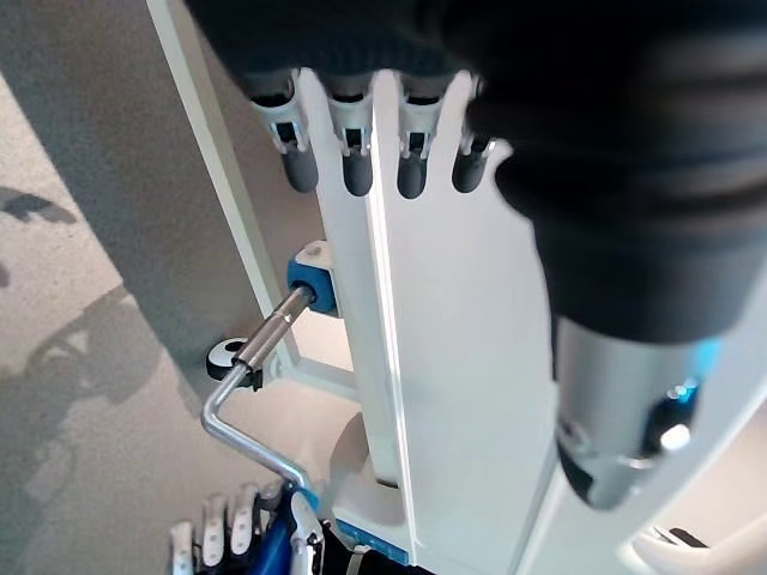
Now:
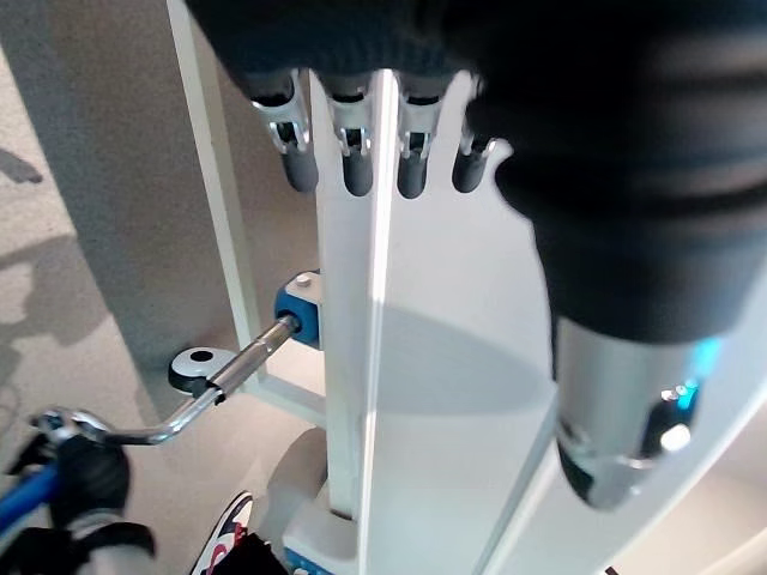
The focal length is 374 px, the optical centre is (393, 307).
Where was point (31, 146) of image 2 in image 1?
[38, 155]
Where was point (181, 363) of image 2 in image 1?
[217, 355]
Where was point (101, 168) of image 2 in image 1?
[109, 171]
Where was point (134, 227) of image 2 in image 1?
[151, 226]
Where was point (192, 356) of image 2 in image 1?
[226, 347]
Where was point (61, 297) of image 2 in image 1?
[93, 302]
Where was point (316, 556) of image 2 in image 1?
[367, 524]
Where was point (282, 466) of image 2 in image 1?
[330, 448]
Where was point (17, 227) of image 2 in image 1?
[40, 238]
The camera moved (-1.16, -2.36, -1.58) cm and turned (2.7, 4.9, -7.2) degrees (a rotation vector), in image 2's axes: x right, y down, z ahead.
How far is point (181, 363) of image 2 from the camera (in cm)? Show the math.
Same point in image 1: (217, 355)
Lens distortion: small
Corrected for the turn = (217, 355) rotated by (-2.7, -4.9, 7.2) degrees = (169, 350)
Disparity in y = 350 - 363 = -13 px
Pixels from centre = 350 - 307 = 43 px
Depth = (focal length × move down - pixels from centre × move ahead) / disparity = (374 × (-2.36) - 43 × (-1.58)) / (-13) = (-882.64 - (-67.94)) / (-13) = -814.7 / (-13) = 62.7 cm
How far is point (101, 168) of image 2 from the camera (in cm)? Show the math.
Same point in image 1: (109, 171)
Lens distortion: small
Corrected for the turn = (109, 171) rotated by (-2.7, -4.9, 7.2) degrees = (81, 144)
Disparity in y = 144 - 168 = -24 px
Pixels from centre = 144 - 307 = -163 px
Depth = (focal length × move down - pixels from centre × move ahead) / disparity = (374 × (-2.36) - (-163) × (-1.58)) / (-24) = (-882.64 - 257.54) / (-24) = -1140.18 / (-24) = 47.5 cm
